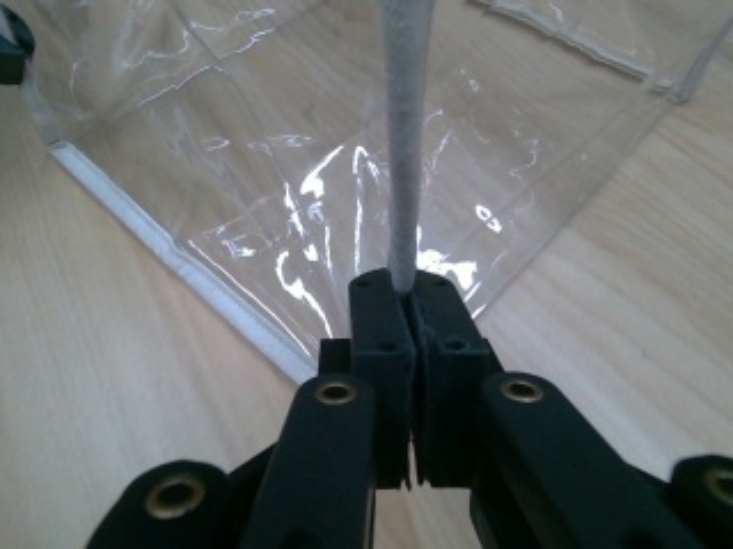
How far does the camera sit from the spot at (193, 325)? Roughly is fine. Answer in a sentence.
Along the camera's viewing axis, the spot at (193, 325) is 190 millimetres out.
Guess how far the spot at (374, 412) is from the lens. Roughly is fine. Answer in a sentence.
The range from the camera to the spot at (374, 412) is 66 millimetres.
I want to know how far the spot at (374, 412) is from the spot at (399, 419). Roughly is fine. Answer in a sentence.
The distance of the spot at (374, 412) from the spot at (399, 419) is about 12 millimetres.
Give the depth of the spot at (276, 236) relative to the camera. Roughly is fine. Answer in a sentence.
The depth of the spot at (276, 236) is 212 millimetres.
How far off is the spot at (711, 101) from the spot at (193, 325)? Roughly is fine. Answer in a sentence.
Going straight from the spot at (193, 325) to the spot at (711, 101) covers 285 millimetres.
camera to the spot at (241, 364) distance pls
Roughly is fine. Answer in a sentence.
From where the picture was taken, the spot at (241, 364) is about 182 millimetres away.
